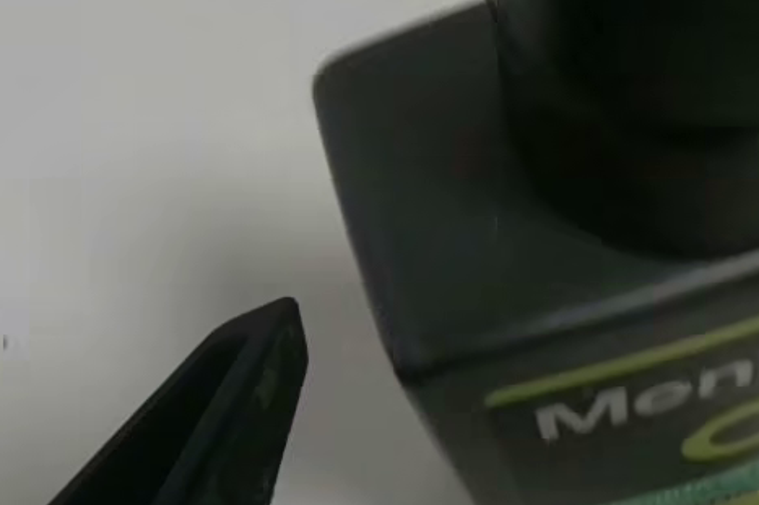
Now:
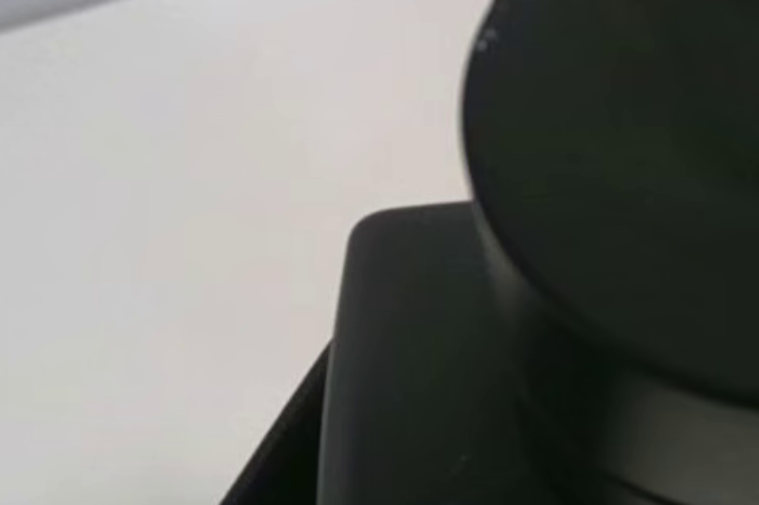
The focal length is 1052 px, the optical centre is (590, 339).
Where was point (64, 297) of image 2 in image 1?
out of view
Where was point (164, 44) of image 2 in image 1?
out of view
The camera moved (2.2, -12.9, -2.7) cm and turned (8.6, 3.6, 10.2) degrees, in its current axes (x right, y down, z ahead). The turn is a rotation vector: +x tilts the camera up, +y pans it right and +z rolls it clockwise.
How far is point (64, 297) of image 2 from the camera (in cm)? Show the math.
Match in image 1: out of view, so can't triangulate
Estimated depth: about 33.4 cm
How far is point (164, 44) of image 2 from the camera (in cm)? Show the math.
Match in image 1: out of view, so can't triangulate
Estimated depth: about 39.3 cm
